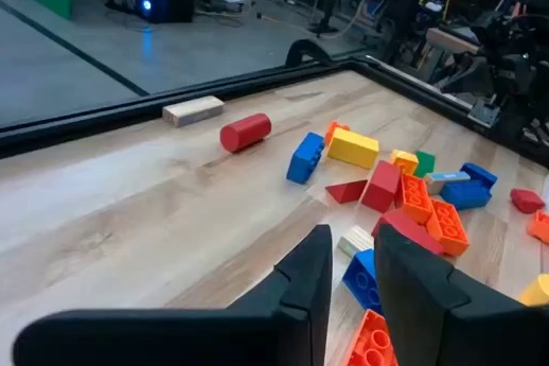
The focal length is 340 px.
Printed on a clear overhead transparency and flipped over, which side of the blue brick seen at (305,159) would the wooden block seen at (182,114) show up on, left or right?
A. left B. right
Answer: B.
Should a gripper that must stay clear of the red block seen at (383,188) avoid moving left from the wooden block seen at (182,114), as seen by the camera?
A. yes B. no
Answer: B.
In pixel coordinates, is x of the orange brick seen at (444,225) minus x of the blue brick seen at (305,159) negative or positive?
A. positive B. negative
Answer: A.
